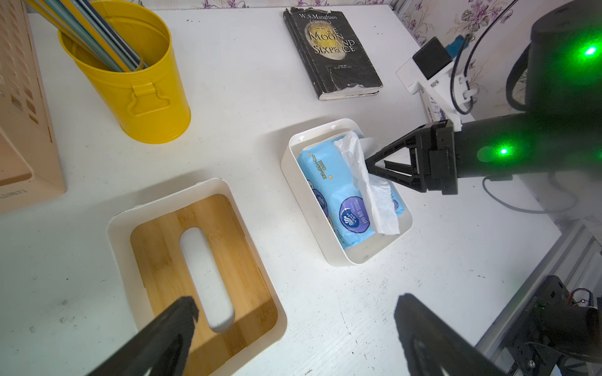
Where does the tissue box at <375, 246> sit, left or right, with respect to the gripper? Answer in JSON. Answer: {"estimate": "right"}
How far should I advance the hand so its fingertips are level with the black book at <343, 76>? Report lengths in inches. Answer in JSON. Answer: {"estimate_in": 16.1}
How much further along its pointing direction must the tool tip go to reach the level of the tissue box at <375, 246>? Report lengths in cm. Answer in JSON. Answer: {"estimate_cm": 15.4}
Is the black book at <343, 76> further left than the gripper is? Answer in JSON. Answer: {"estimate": false}
